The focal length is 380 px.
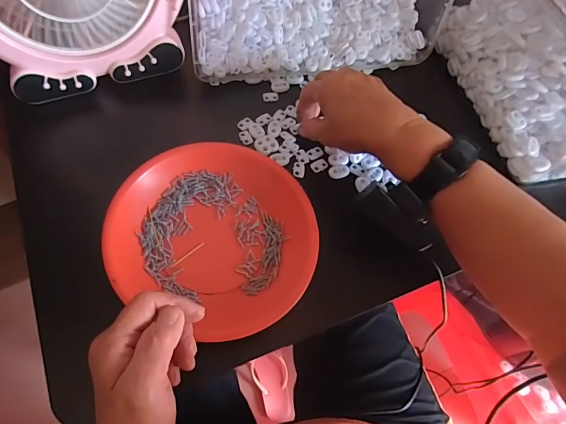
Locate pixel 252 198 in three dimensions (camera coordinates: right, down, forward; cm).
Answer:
(-3.4, -1.3, 39.4)

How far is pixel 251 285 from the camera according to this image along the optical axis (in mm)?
352

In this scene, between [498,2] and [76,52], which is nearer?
[76,52]

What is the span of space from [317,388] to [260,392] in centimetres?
52.4

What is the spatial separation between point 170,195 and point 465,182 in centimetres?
26.4

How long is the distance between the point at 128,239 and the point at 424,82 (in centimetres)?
42.7

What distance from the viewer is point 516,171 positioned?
450 mm

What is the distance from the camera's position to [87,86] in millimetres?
412

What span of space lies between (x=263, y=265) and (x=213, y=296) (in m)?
0.056

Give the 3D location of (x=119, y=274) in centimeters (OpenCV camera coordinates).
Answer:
(-14.6, 5.5, 31.9)

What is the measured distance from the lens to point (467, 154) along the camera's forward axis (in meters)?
0.335

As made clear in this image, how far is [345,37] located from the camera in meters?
0.488

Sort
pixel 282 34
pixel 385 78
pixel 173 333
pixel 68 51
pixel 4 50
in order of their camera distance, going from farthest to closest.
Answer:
1. pixel 385 78
2. pixel 282 34
3. pixel 68 51
4. pixel 4 50
5. pixel 173 333

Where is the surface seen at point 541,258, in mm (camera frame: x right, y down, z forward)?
(183, 34, 305)

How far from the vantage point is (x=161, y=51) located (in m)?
0.421

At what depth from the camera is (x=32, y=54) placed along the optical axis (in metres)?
0.364

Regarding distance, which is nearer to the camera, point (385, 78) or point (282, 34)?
point (282, 34)

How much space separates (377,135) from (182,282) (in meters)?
0.220

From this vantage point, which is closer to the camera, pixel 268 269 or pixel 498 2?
pixel 268 269

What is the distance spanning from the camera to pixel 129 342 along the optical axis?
0.223 metres

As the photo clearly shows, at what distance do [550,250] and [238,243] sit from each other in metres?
0.241

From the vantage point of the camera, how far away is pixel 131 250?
341 millimetres

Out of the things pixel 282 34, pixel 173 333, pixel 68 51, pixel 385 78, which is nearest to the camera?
pixel 173 333
